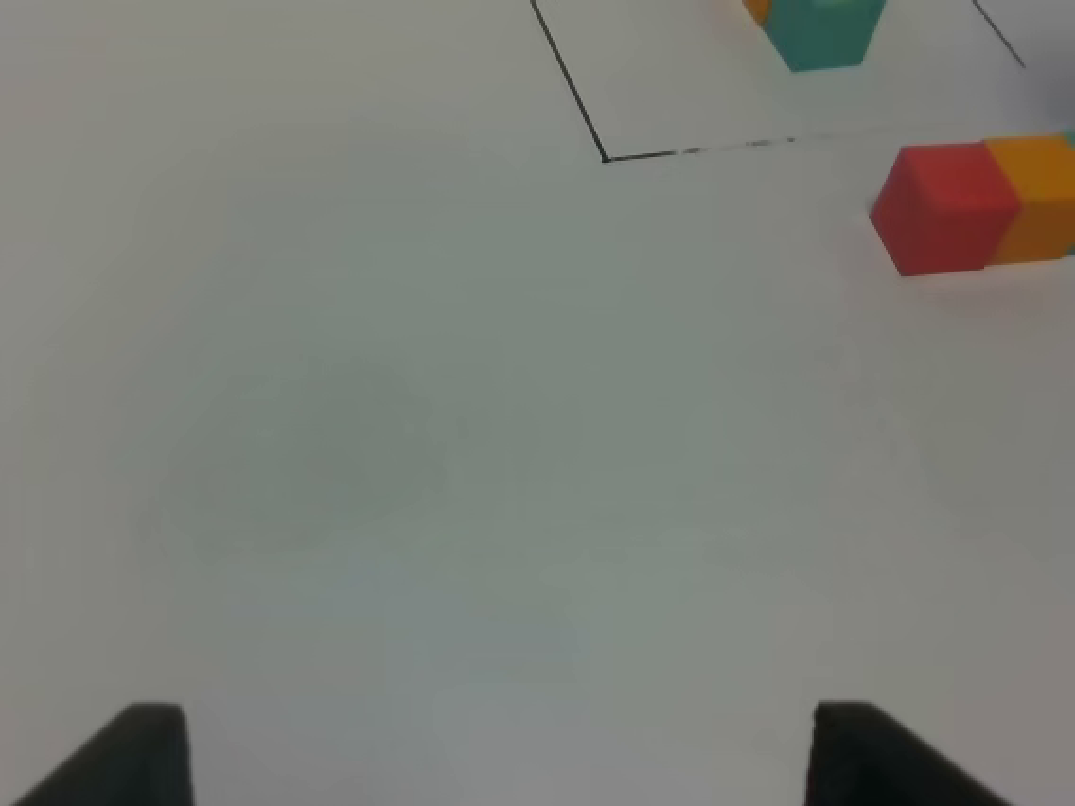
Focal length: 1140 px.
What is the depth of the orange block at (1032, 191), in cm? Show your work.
Actual size ≈ 5.2 cm
Endpoints: (1030, 136), (1036, 259)
Size in pixels = sqrt((1036 - 1030)^2 + (259 - 136)^2) = 123 px
Depth = focal length * actual size / size in pixels = 1140 * 5.2 / 123 = 48.2 cm
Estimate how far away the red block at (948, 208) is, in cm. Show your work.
Actual size ≈ 6.0 cm
Endpoints: (873, 212), (1018, 206)
Size in pixels = sqrt((1018 - 873)^2 + (212 - 206)^2) = 145 px
Depth = focal length * actual size / size in pixels = 1140 * 6.0 / 145 = 47.2 cm
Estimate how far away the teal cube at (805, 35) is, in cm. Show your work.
Actual size ≈ 4.9 cm
Endpoints: (769, 35), (871, 35)
Size in pixels = 871 - 769 = 102 px
Depth = focal length * actual size / size in pixels = 1140 * 4.9 / 102 = 54.8 cm
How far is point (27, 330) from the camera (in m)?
0.448
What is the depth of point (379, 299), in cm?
47.0
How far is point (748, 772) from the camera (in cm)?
35.8
